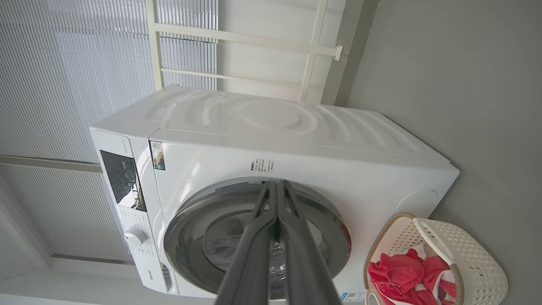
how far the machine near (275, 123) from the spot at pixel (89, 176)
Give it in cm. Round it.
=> 211 cm
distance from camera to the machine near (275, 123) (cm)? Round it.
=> 58 cm
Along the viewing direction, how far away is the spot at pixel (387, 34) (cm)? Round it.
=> 88 cm
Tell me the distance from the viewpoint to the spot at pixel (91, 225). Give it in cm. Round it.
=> 219 cm
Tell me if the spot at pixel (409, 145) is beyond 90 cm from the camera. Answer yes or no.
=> no
